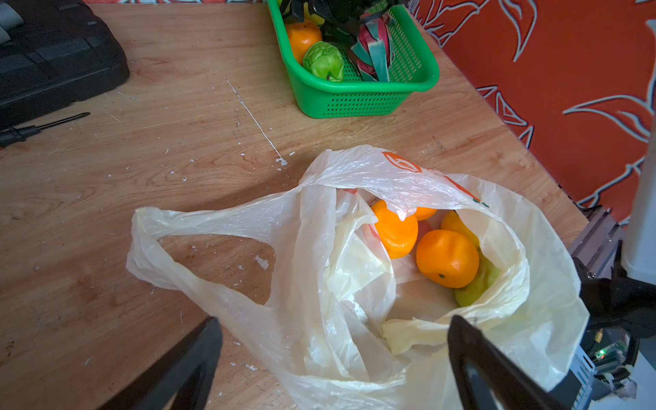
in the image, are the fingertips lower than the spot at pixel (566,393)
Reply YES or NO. NO.
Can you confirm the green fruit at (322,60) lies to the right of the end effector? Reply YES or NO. NO.
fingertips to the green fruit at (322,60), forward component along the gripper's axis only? 14.7 in.
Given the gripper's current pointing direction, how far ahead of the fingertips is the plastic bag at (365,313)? 5.2 in.
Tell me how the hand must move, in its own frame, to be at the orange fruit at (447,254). Right 5.7 in, down 3.9 in, forward 6.5 in.
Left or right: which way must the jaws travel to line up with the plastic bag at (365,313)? Right.
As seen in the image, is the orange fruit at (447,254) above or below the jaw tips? Above.
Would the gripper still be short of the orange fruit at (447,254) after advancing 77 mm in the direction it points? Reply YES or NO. YES.
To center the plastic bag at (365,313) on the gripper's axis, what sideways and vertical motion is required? Right 1.7 in, down 6.3 in.
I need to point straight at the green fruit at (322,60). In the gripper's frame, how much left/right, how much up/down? Left 0.5 in, up 4.2 in.
